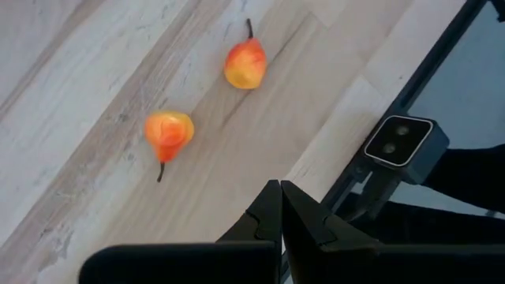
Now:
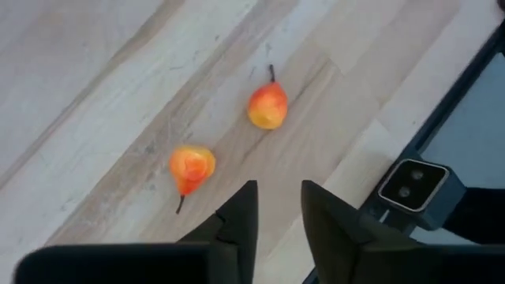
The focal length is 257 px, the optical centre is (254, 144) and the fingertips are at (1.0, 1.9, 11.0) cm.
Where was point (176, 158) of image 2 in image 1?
[151, 124]
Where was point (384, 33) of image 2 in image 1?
out of view
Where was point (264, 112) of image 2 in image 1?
[242, 71]
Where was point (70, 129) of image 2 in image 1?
[33, 99]
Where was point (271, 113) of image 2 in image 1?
[249, 72]
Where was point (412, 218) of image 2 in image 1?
[396, 173]
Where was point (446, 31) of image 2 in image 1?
out of view
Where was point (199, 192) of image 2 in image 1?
[180, 159]
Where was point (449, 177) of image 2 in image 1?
[433, 131]
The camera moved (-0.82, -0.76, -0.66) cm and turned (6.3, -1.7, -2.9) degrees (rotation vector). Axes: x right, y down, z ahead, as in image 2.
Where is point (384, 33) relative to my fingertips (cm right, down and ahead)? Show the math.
In image 1: out of view, so can't triangulate
Estimated depth ≈ 22.8 cm
Right of the camera ≈ 11.7 cm
Down from the camera ≈ -10.0 cm
From the fingertips = (right, down, depth) − fingertips = (11.7, -10.0, 22.8) − (1.0, 1.9, 11.0) = (10.7, -11.9, 11.8) cm
Between the fingers? no
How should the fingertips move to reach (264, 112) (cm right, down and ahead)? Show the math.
In image 1: (242, 71)
Lens distortion: small
Without the rotation = (242, 71) rotated by (-6.3, 1.7, 2.9) degrees = (253, 100)
Parallax in y = 100 − 112 = -12 px
Pixels from centre = 100 − 144 = -44 px
Depth = (focal length × move down − pixels from centre × move ahead) ÷ parallax = (257 × (-0.76) − (-44) × (-0.66)) ÷ (-12) = (-195.32 − 29.04) ÷ (-12) = -224.36 ÷ (-12) = 18.7 cm
Right of the camera = (x − centre x) × depth ÷ focal length = (264 − 254) × 18.7 ÷ 257 = 0.7 cm
Down from the camera = (y − centre y) × depth ÷ focal length = (112 − 144) × 18.7 ÷ 257 = -2.3 cm
From the fingertips = (right, down, depth) − fingertips = (0.7, -2.3, 18.7) − (1.0, 1.9, 11.0) = (-0.3, -4.2, 7.7) cm
Between the fingers? no
